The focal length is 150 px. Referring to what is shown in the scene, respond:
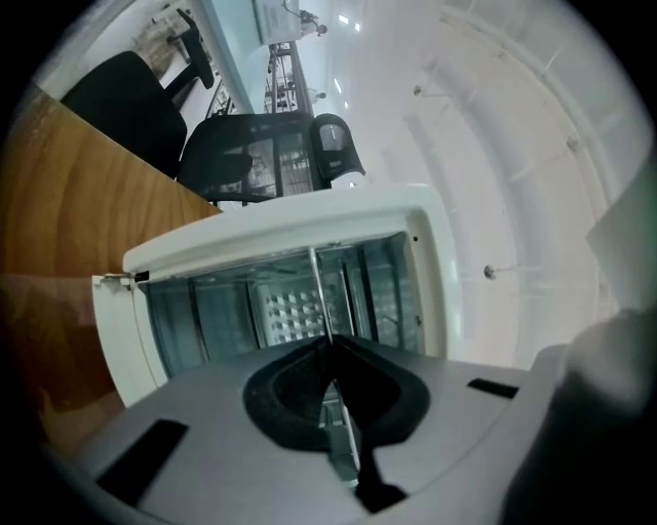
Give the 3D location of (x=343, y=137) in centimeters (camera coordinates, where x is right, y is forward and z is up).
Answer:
(6.0, 53.6, 50.1)

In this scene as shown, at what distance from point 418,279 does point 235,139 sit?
0.683 metres

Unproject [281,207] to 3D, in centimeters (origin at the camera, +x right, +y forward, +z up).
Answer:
(-2.9, 9.0, 3.2)

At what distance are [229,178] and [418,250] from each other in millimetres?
567

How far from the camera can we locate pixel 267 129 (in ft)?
1.518

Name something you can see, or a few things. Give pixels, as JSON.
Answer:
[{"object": "wire rack", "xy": [318, 283]}]

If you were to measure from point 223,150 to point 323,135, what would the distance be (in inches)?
15.02

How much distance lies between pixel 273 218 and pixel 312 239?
0.091 ft

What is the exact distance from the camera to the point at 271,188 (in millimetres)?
461

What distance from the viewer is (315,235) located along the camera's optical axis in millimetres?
98

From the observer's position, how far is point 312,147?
507 mm

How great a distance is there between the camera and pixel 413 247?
103 mm

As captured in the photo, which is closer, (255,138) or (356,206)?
(356,206)

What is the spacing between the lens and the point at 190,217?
0.647 ft

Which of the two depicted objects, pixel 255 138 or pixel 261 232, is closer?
pixel 261 232

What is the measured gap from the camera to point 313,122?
0.511 m

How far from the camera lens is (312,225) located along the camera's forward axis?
0.096 metres
